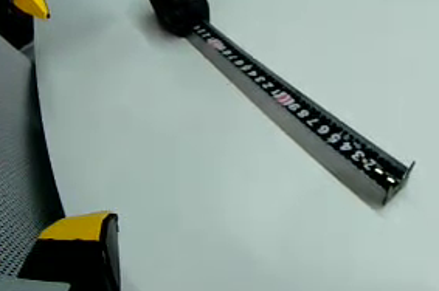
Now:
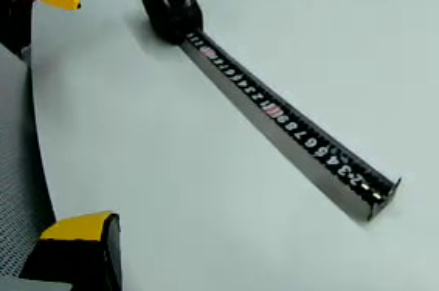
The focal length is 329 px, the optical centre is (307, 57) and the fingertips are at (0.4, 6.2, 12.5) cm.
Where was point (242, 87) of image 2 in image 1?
[252, 77]
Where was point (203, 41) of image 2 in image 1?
[211, 32]
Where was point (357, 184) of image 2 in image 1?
[371, 169]
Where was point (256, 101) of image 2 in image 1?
[267, 90]
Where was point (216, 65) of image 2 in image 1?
[225, 56]
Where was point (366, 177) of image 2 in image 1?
[380, 161]
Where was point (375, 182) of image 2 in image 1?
[388, 166]
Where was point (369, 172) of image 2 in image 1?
[382, 157]
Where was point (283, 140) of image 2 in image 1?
[295, 127]
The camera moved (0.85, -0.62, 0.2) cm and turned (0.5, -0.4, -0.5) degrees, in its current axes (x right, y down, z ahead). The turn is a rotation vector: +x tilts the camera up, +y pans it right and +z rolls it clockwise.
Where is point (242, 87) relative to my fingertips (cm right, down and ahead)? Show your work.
Same point in image 1: (252, 77)
Lens distortion: small
Without the rotation = (252, 77) rotated by (-0.5, 0.4, 0.5) degrees = (254, 79)
Shift in x = 254 - 242 = 12 px
Pixels from centre = 254 - 307 = -53 px
Depth = (focal length * move right - pixels from centre * move ahead) / shift = (329 * 0.85 - (-53) * 0.2) / 12 = (279.65 - (-10.6)) / 12 = 290.25 / 12 = 24.2 cm
Right of the camera = (x - centre x) * depth / focal length = (242 - 307) * 24.2 / 329 = -4.8 cm
Down from the camera = (y - centre y) * depth / focal length = (87 - 57) * 24.2 / 329 = 2.2 cm
Offset = (right, down, depth) - fingertips = (-4.8, 2.2, 24.2) - (0.4, 6.2, 12.5) = (-5.2, -4.0, 11.7) cm
Between the fingers? no
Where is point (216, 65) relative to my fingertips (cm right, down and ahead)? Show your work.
Same point in image 1: (225, 56)
Lens distortion: small
Without the rotation = (225, 56) rotated by (-0.5, 0.4, 0.5) degrees = (227, 58)
Shift in x = 227 - 216 = 11 px
Pixels from centre = 227 - 307 = -80 px
Depth = (focal length * move right - pixels from centre * move ahead) / shift = (329 * 0.85 - (-80) * 0.2) / 11 = (279.65 - (-16)) / 11 = 295.65 / 11 = 26.9 cm
Right of the camera ~ -7.6 cm
Down from the camera ~ 0.7 cm
Offset = (right, down, depth) - fingertips = (-7.6, 0.7, 26.9) - (0.4, 6.2, 12.5) = (-8.0, -5.5, 14.4) cm
Between the fingers? no
